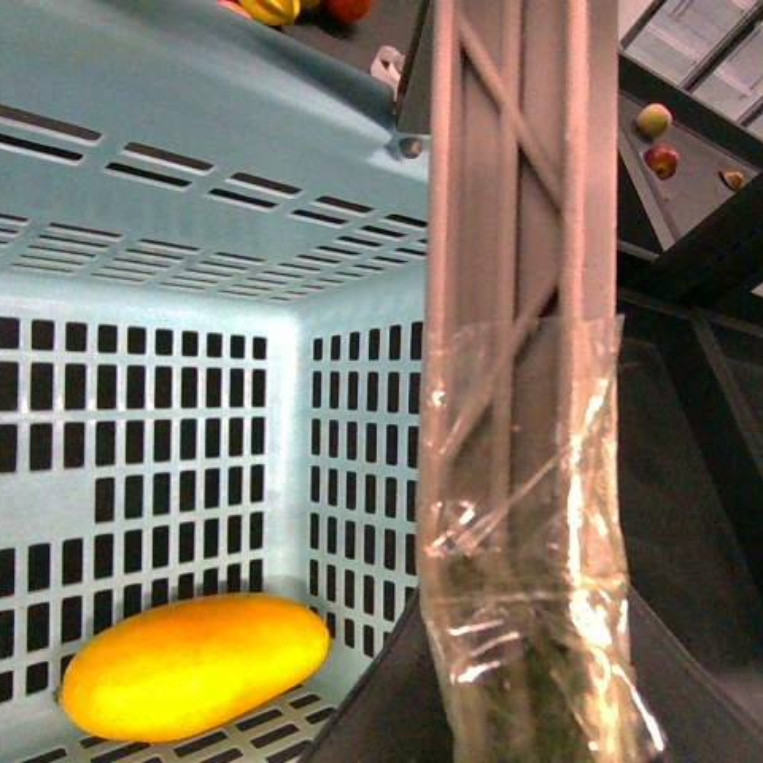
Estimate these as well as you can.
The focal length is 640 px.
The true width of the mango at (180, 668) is 5.8 centimeters.
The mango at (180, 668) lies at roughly 26.9 centimeters from the camera.
